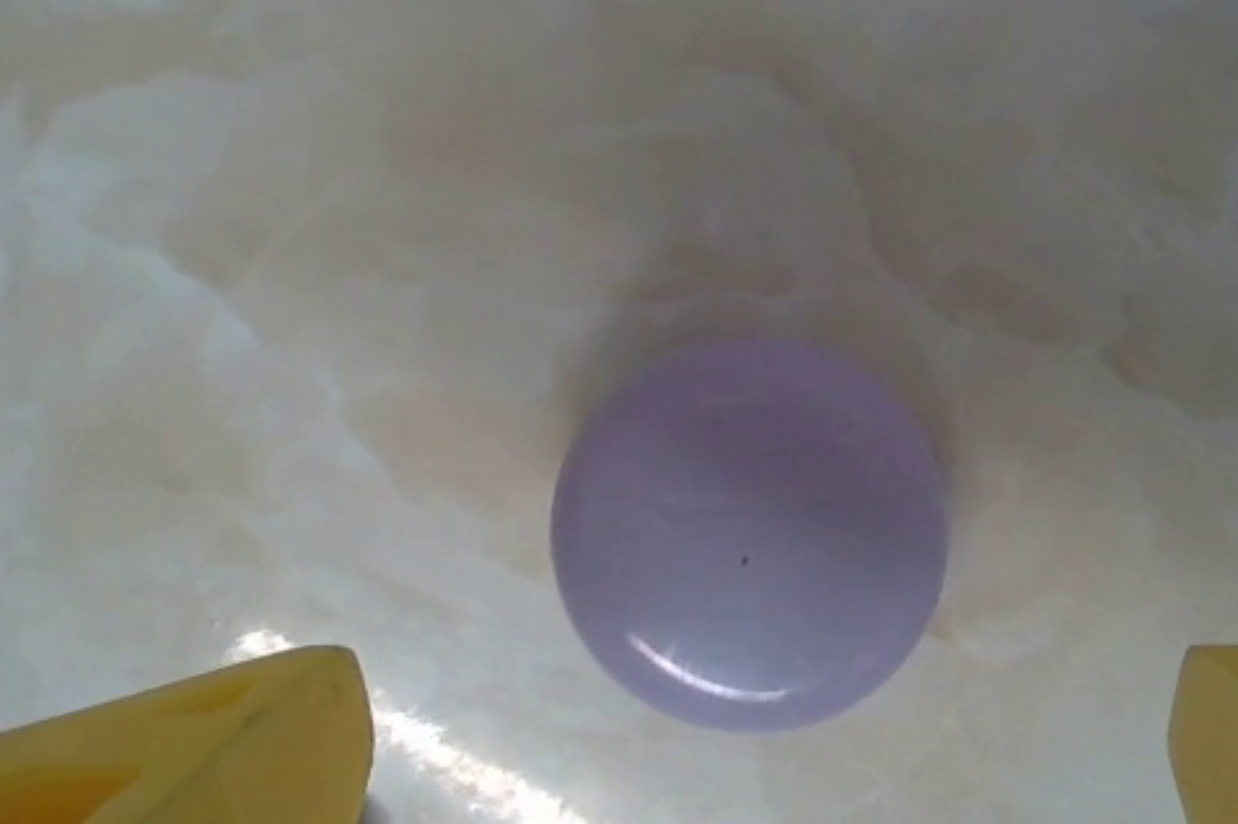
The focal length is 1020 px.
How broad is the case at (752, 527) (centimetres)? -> My estimate is 4.8 cm.
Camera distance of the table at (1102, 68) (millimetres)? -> Approximately 134 mm.
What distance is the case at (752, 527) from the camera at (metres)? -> Approximately 0.120 m.
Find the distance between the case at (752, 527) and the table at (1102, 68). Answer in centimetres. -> They're about 7.5 cm apart.
